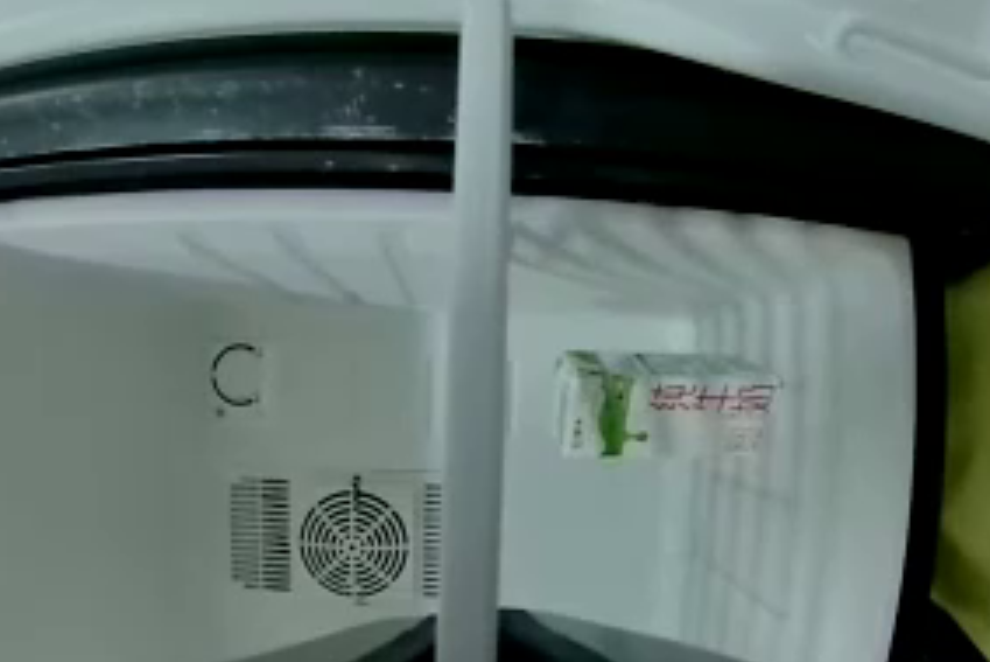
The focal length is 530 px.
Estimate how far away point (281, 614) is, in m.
0.367
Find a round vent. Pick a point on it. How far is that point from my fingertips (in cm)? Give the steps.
Where the fingertips would meet: at (444, 596), depth: about 10.7 cm
Round vent: at (348, 541), depth: about 36.3 cm
Ahead = object depth - fingertip depth = 36.3 - 10.7 = 25.6 cm
Right of the fingertips: about -8.6 cm
Down from the fingertips: about 8.6 cm
Total distance = sqrt(ahead^2 + right^2 + down^2) = sqrt(25.6^2 + (-8.6)^2 + 8.6^2) = 28.3 cm
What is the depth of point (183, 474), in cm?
36.0
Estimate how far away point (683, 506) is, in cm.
35.8
